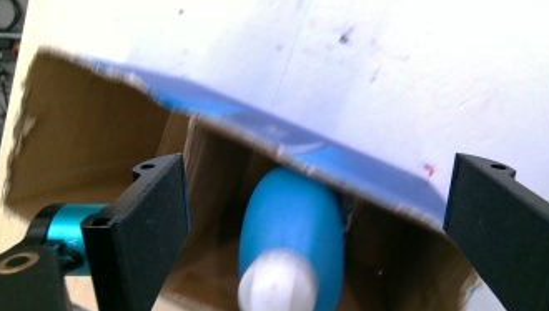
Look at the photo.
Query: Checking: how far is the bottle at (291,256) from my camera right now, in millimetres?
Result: 156 mm.
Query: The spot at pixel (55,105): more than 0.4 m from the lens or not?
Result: No.
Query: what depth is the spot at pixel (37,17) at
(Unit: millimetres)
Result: 384 mm.
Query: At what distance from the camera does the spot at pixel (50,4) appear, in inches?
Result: 15 in.
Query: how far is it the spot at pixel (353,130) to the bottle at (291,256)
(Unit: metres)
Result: 0.19 m.
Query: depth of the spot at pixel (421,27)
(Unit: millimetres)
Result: 302 mm.
